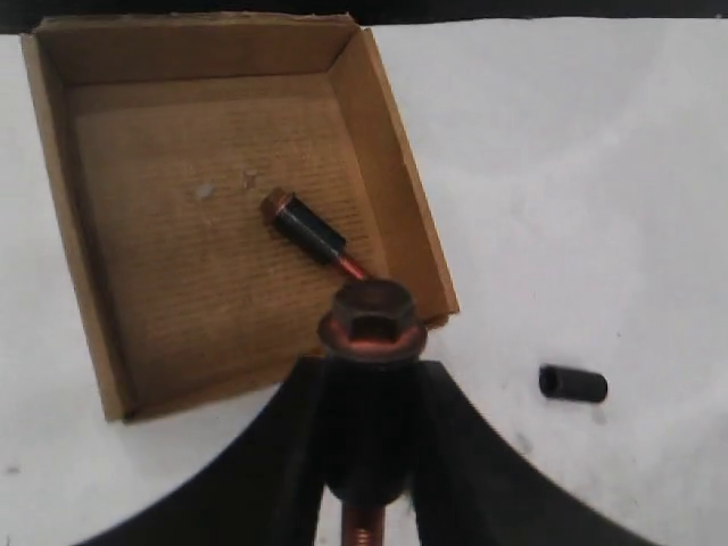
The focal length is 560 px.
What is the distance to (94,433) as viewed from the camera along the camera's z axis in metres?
0.231

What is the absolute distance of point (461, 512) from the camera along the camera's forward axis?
68 mm

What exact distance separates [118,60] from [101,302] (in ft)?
0.355

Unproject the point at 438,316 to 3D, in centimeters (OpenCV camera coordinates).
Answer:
(3.5, 3.2, 26.6)

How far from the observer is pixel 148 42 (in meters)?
0.250

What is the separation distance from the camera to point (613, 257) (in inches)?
14.51

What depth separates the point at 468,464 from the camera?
0.254 feet

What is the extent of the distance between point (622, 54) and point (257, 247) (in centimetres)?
32.3

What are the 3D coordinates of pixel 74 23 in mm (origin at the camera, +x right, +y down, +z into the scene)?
(-119, -92, 232)

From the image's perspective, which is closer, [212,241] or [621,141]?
[212,241]

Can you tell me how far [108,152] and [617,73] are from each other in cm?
35.2

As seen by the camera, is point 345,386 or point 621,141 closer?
point 345,386

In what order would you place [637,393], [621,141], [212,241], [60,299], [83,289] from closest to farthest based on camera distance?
[83,289], [60,299], [212,241], [637,393], [621,141]

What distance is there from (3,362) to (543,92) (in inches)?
13.47

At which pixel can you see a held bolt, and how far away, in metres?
(373, 322), 0.101 metres

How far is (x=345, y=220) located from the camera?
298 millimetres

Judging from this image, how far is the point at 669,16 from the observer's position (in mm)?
462

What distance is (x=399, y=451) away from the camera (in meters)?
0.108
